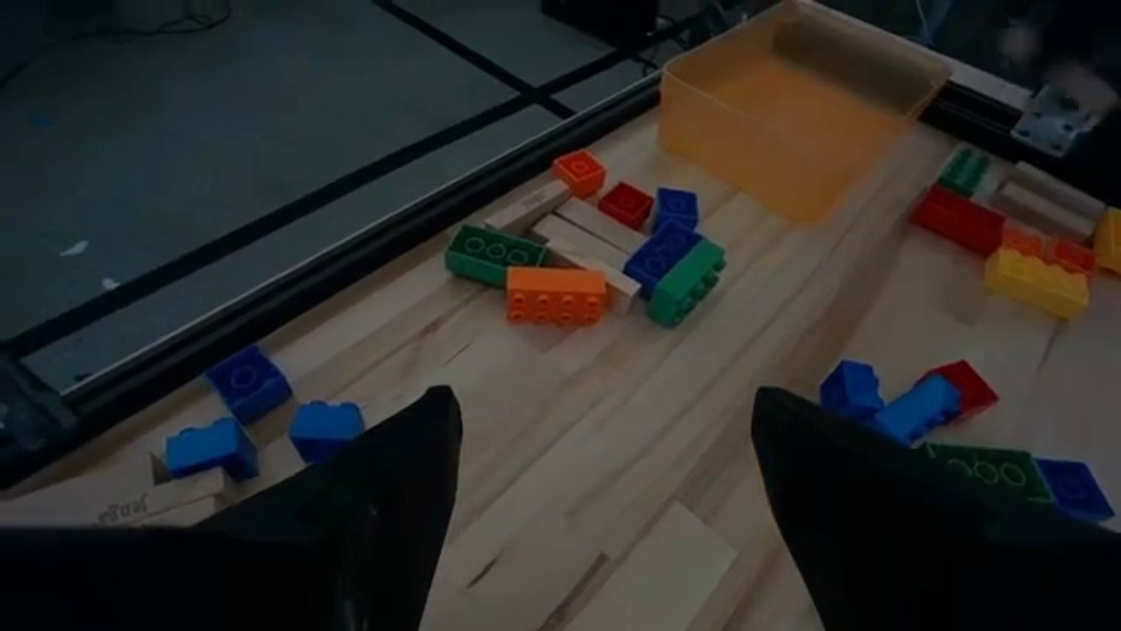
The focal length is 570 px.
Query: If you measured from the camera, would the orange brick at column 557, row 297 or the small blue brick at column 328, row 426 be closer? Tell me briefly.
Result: Going with the small blue brick.
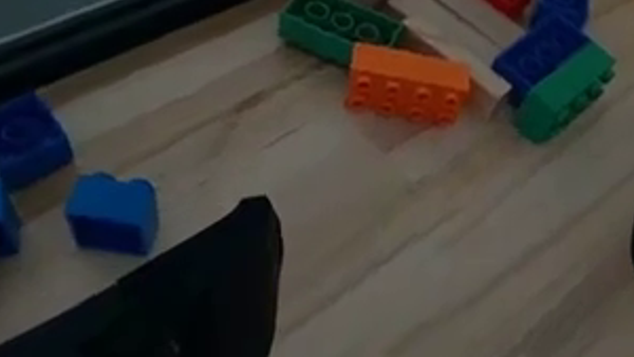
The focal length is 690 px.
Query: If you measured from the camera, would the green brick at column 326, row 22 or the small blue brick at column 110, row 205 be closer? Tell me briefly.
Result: Going with the small blue brick.
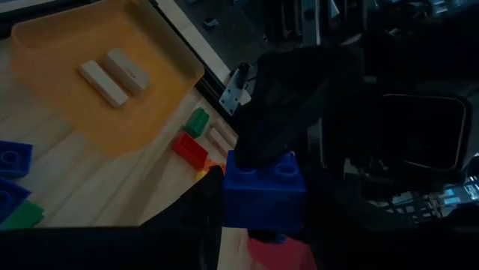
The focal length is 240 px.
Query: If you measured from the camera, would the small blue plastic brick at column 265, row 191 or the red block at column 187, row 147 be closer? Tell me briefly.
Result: Going with the small blue plastic brick.
